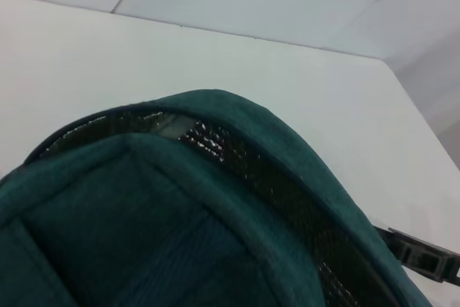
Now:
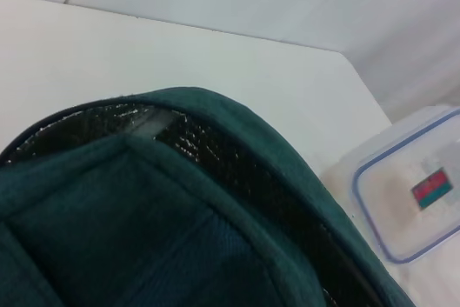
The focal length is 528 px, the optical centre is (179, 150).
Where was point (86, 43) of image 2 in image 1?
[131, 51]
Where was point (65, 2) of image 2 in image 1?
[112, 11]
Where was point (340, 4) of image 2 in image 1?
[382, 12]
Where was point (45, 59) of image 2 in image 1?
[93, 66]
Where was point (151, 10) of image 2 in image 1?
[194, 18]
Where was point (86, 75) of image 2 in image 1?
[131, 82]
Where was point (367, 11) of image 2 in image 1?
[410, 19]
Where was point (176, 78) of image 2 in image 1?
[217, 85]
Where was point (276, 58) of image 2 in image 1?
[316, 66]
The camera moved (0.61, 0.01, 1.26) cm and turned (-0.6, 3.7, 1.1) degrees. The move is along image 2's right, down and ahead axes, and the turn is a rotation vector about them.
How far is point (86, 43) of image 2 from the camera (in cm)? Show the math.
Same point in image 1: (131, 51)
Lens distortion: small
Corrected for the turn = (131, 51) rotated by (0.6, -3.7, -1.1) degrees = (94, 46)
Parallax in x = 94 - 86 = 8 px, too small to triangulate
Estimated depth ~ 49.4 cm
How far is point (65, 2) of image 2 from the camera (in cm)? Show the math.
Same point in image 1: (112, 11)
Lens distortion: small
Corrected for the turn = (112, 11) rotated by (0.6, -3.7, -1.1) degrees = (74, 5)
Parallax in x = 74 - 65 = 9 px, too small to triangulate
Estimated depth ~ 50.3 cm
